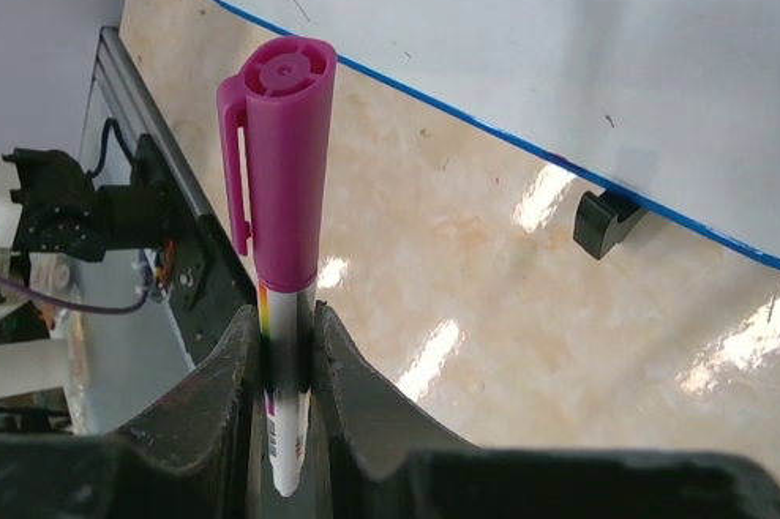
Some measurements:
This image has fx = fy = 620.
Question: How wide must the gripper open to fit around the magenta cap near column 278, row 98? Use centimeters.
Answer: I'd put it at 1.4 cm.

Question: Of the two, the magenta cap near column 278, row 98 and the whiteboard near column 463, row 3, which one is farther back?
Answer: I think the whiteboard.

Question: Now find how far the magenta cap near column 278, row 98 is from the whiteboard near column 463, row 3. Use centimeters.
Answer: 15.7 cm or so.

